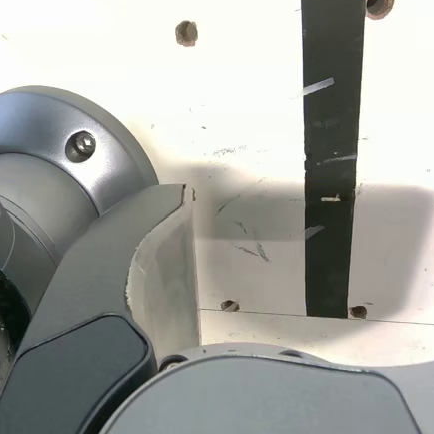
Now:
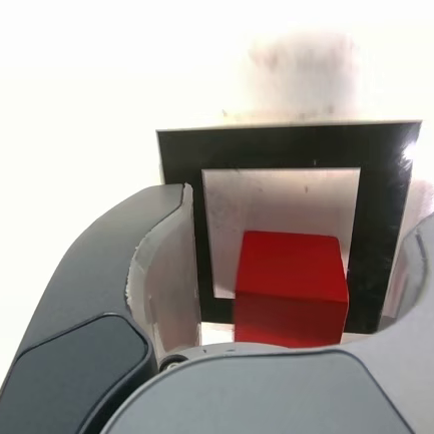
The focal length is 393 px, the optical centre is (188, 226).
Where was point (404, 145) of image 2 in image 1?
out of view
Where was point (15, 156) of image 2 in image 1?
out of view
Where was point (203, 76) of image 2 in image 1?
out of view
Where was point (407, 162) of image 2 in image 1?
out of view
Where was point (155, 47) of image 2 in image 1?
out of view
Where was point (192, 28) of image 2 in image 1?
out of view
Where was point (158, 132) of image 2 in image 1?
out of view
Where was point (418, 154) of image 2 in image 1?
out of view
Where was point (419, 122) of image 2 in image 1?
out of view
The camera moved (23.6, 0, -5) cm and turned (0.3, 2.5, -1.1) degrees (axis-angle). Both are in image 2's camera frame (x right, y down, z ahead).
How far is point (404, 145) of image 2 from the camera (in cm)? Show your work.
Same point in image 1: out of view, so can't triangulate
Depth by eye ≈ 14.0 cm
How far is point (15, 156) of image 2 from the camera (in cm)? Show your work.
Same point in image 1: out of view, so can't triangulate
Depth by eye ≈ 17.9 cm
